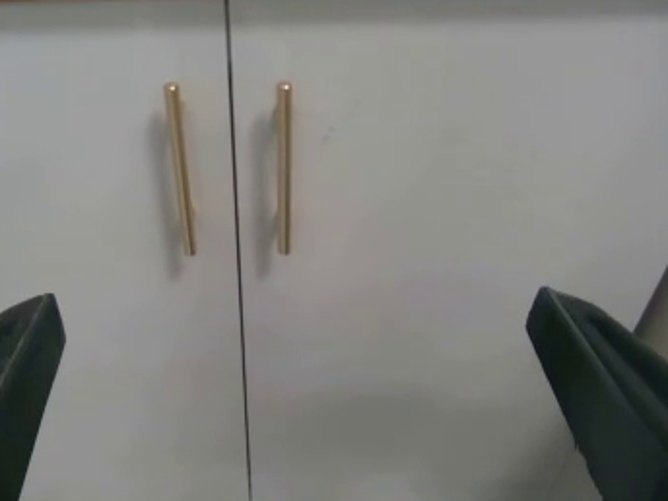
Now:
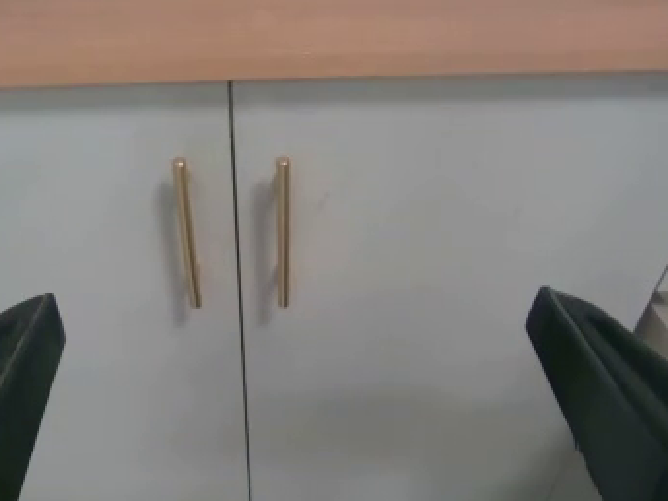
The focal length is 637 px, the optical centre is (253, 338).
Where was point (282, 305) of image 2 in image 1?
[283, 253]
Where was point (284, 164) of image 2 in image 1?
[285, 88]
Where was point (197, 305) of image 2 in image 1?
[191, 254]
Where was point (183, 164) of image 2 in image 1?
[176, 88]
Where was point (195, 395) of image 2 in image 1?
[190, 358]
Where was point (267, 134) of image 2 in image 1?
[267, 53]
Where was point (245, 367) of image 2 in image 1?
[243, 327]
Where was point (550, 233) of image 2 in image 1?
[571, 173]
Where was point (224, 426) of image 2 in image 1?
[221, 393]
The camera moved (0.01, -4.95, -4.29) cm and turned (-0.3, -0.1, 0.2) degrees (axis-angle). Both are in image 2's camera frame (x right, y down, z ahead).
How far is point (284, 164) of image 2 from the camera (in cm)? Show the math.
Same point in image 1: (285, 88)
Lens distortion: small
Corrected for the turn = (285, 88) rotated by (0.3, 0.1, -0.2) degrees = (285, 84)
Shift in y = 84 - 164 = -80 px
Pixels from centre = 84 - 338 = -254 px
Depth = (focal length * move down - pixels from centre * move ahead) / shift = (637 * (-4.95) - (-254) * (-4.29)) / (-80) = (-3153.15 - 1089.66) / (-80) = -4242.81 / (-80) = 53.0 cm
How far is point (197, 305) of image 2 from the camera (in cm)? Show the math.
Same point in image 1: (191, 254)
Lens distortion: small
Corrected for the turn = (191, 254) rotated by (0.3, 0.1, -0.2) degrees = (192, 251)
Shift in y = 251 - 305 = -54 px
Pixels from centre = 251 - 338 = -87 px
Depth = (focal length * move down - pixels from centre * move ahead) / shift = (637 * (-4.95) - (-87) * (-4.29)) / (-54) = (-3153.15 - 373.23) / (-54) = -3526.38 / (-54) = 65.3 cm
